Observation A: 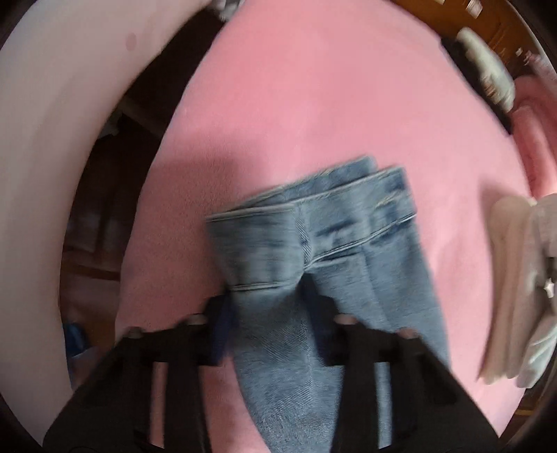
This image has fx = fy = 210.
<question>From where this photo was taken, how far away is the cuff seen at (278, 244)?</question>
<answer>4.7 in.</answer>
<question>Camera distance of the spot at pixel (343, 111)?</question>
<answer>5.7 in.</answer>
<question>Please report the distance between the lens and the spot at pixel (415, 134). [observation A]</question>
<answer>6.2 in.</answer>
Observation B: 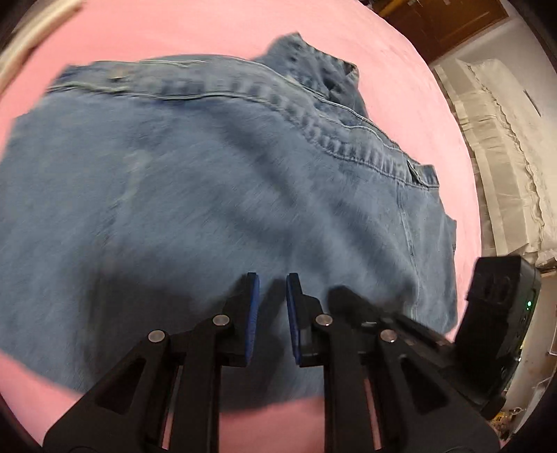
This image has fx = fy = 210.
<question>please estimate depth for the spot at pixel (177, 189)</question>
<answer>4.9 in.</answer>
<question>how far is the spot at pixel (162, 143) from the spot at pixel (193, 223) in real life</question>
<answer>2.4 in.</answer>
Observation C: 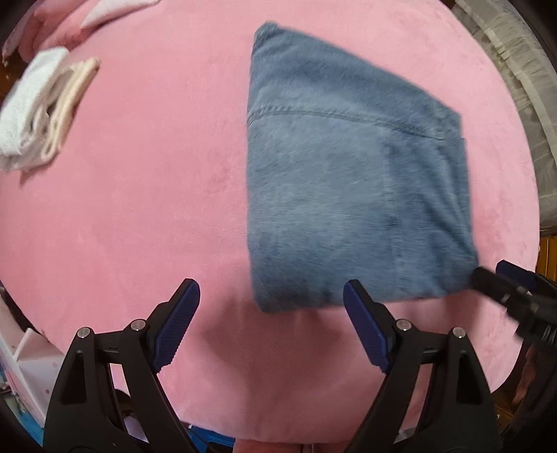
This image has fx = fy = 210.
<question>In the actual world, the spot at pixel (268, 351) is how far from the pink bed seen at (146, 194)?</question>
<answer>10.7 in.</answer>
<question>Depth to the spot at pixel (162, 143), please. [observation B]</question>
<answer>4.8 in.</answer>
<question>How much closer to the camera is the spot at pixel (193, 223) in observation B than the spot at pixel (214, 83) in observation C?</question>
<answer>6.6 in.</answer>
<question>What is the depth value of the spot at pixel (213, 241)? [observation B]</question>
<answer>5.0 in.</answer>
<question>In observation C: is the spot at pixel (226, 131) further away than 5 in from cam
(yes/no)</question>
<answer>Yes.</answer>
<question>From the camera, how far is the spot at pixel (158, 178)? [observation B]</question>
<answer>4.8 in.</answer>
